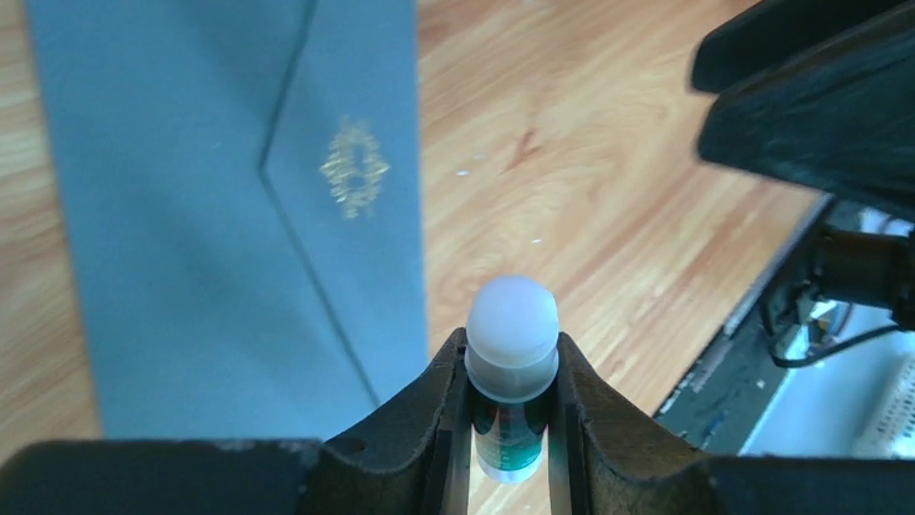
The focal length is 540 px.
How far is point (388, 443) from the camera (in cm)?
7.5
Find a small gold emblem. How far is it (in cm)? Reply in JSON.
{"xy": [354, 167], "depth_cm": 19.3}
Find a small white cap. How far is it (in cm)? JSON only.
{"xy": [512, 321], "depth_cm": 9.7}
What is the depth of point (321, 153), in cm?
18.4
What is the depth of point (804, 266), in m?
0.46
